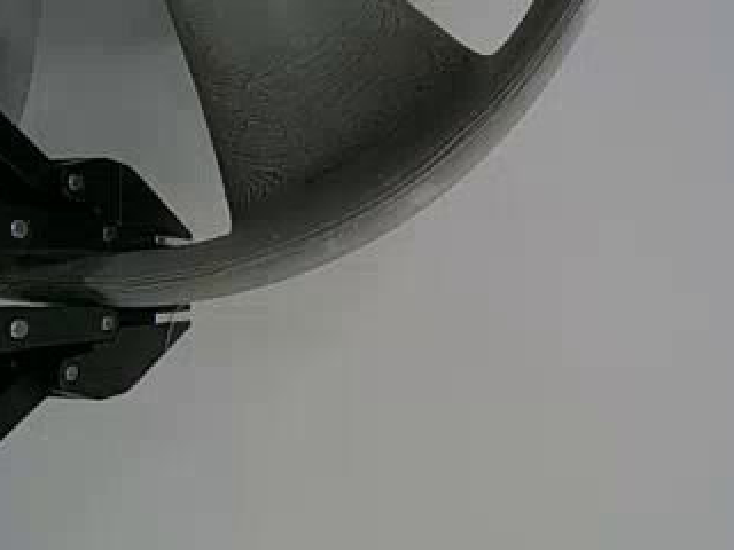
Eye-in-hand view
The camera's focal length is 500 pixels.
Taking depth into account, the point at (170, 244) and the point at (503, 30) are 7 inches apart.
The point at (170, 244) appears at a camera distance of 5 inches.
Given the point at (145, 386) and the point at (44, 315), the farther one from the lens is the point at (145, 386).
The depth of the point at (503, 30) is 9 inches.
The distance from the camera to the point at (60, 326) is 4 inches.
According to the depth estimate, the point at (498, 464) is 9 inches from the camera.
